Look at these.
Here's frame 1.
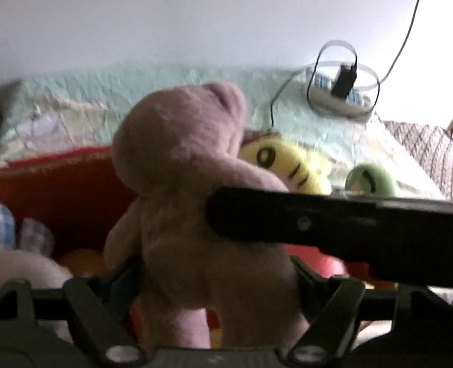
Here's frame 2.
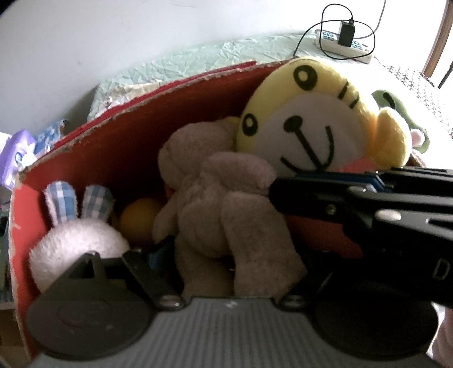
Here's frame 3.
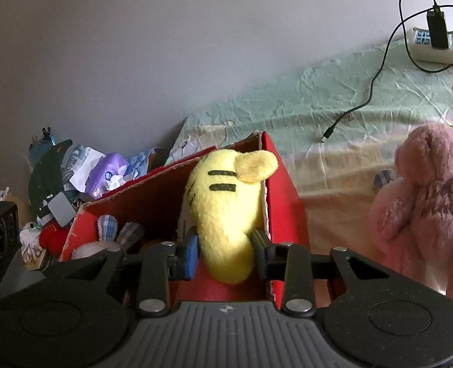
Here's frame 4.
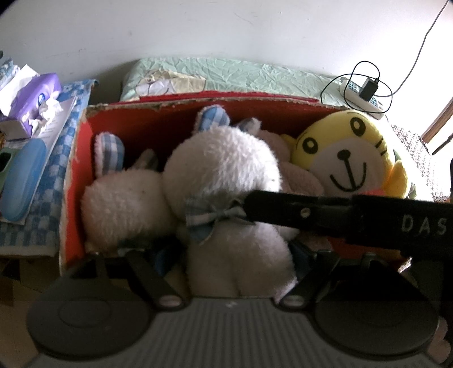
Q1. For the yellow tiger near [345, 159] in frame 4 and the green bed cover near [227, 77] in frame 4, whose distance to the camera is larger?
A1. The green bed cover.

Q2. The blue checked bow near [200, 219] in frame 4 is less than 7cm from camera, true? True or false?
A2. False.

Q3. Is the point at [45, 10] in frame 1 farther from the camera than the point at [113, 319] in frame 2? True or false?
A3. True.

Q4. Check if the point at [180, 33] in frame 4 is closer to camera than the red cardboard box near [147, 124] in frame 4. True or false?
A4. False.

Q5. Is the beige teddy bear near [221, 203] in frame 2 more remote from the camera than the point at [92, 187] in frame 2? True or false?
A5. False.

